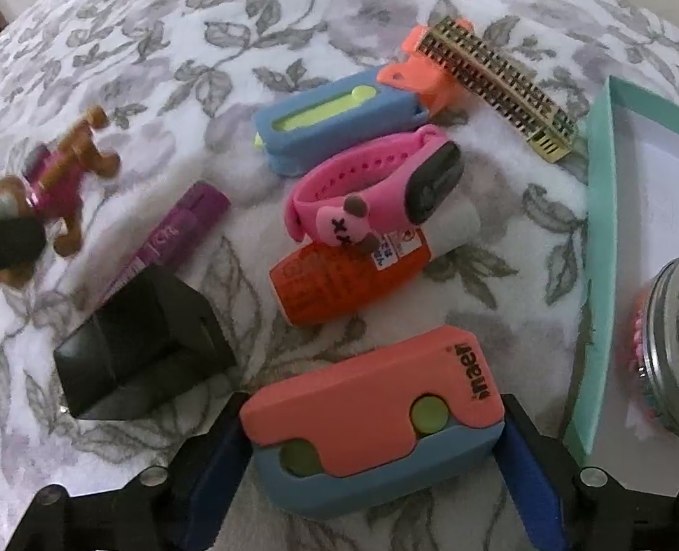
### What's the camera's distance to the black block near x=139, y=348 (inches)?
3.8 inches

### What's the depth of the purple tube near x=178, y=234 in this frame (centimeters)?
14.6 centimeters

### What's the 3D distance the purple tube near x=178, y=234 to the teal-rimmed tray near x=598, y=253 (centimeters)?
15.7 centimeters

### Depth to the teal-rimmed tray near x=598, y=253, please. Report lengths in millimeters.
116 millimeters

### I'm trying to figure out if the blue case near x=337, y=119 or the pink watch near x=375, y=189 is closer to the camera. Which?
the pink watch

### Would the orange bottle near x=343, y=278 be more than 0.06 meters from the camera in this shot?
yes

